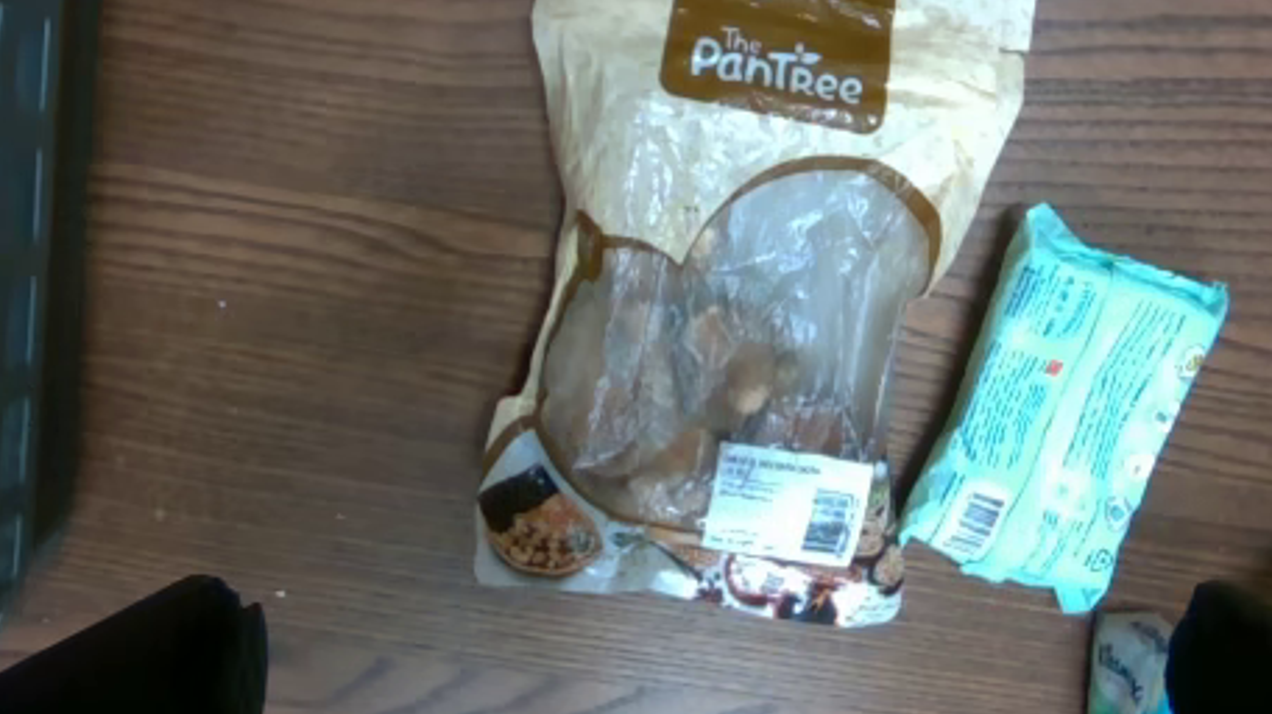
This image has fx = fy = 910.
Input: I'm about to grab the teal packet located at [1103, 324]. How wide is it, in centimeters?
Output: approximately 7.1 cm
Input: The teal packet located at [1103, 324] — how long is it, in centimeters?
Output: approximately 11.8 cm
